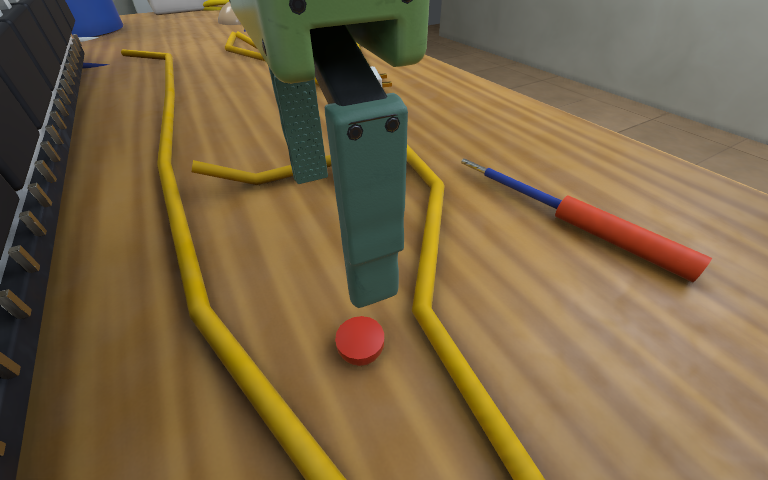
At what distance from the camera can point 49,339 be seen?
30.6cm

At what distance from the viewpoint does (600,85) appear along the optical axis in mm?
2696

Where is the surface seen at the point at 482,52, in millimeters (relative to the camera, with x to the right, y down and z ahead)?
(972, -1850, 3494)

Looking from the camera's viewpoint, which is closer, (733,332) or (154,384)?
(154,384)

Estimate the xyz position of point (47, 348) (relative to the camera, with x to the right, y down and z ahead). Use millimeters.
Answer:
(-285, 92, 299)

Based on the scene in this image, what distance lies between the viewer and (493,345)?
0.971 ft

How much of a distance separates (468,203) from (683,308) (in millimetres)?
233

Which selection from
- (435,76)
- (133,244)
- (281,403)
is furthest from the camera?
(435,76)

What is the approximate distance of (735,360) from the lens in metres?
0.28

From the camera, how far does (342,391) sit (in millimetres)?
269

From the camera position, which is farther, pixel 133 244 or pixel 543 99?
pixel 543 99

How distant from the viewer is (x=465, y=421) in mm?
251

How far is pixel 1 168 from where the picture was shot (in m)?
0.30

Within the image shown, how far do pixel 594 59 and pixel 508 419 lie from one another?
320.8cm

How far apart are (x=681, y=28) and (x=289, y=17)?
120.00 inches

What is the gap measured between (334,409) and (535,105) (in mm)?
647

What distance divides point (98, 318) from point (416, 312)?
28.8cm

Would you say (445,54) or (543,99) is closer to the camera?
(543,99)

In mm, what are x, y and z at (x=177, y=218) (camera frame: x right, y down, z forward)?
(-235, -24, 403)

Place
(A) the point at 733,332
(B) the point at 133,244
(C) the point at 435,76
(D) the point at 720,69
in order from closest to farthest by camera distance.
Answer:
(A) the point at 733,332 < (B) the point at 133,244 < (C) the point at 435,76 < (D) the point at 720,69

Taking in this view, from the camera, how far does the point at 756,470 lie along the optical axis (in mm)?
227

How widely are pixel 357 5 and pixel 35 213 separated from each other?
45.7cm

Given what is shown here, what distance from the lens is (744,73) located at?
2002 millimetres
